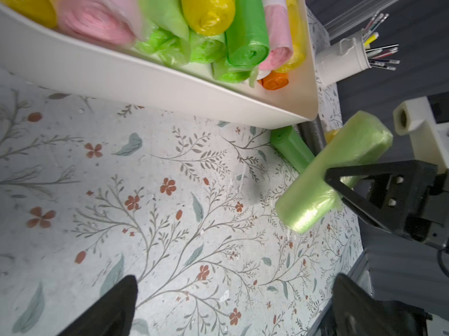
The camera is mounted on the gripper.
To crop this photo so the pink roll at (283, 44) stays in but the green roll at (361, 141) is cut off, which side should I trim from, right or left? -> right
Which way would a fan aimed from the green roll at (361, 141) at the pink roll at (283, 44) push the air, right or left as seen by the camera? -> left
Would a gripper starting at the right edge of the image have less or more risk of hitting the storage box at (68, 64) than one at the left edge? -> less
